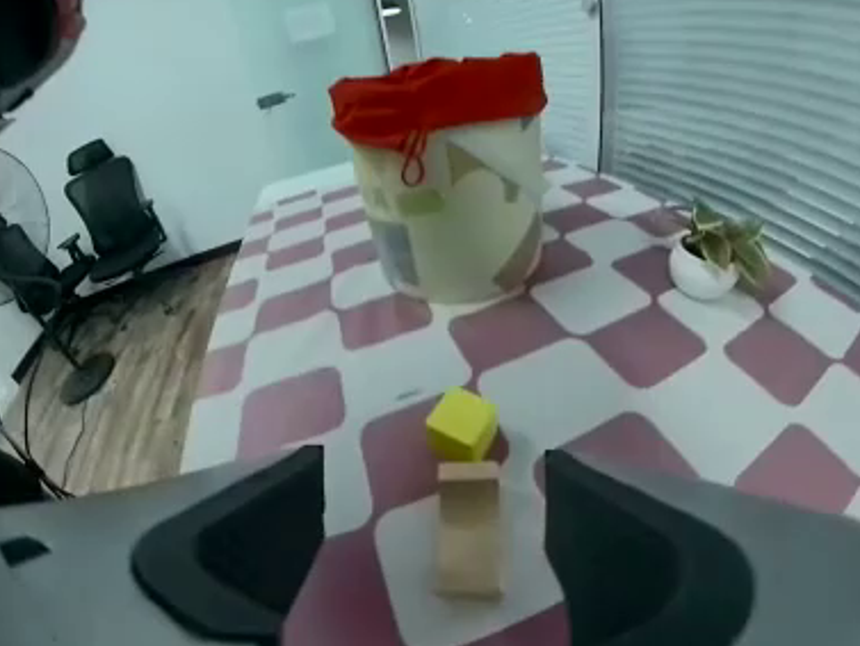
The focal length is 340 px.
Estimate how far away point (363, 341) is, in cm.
28.7
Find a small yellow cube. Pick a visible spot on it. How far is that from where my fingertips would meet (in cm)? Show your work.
Where the fingertips would meet: at (409, 447), depth ≈ 10.7 cm
Small yellow cube: at (461, 423), depth ≈ 17.7 cm
Forward = object depth - fingertip depth = 17.7 - 10.7 = 7.0 cm
Right of the fingertips ≈ 2.4 cm
Down from the fingertips ≈ 2.1 cm
Straight-line distance = √(forward² + right² + down²) = √(7.0² + 2.4² + 2.1²) = 7.7 cm
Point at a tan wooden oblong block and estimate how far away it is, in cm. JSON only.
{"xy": [473, 535], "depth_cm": 13.5}
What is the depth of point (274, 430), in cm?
22.3
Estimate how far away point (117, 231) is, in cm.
192.9
